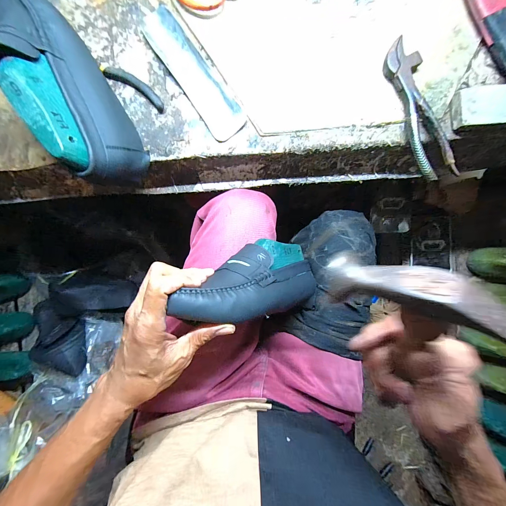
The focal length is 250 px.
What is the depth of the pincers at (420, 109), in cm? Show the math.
Opposite edges: (393, 42), (438, 178)
True size ≈ 18.9 cm
Apparent size = √((438 − 393)² + (178 − 42)²) = 143 px
Distance = focal length × true size ÷ apparent size = 250 × 18.9 ÷ 143 = 33.0 cm
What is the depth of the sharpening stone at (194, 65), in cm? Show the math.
Opposite edges: (151, 13), (236, 134)
True size ≈ 20.6 cm
Apparent size = √((236 − 151)² + (134 − 13)²) = 148 px
Distance = focal length × true size ÷ apparent size = 250 × 20.6 ÷ 148 = 34.8 cm
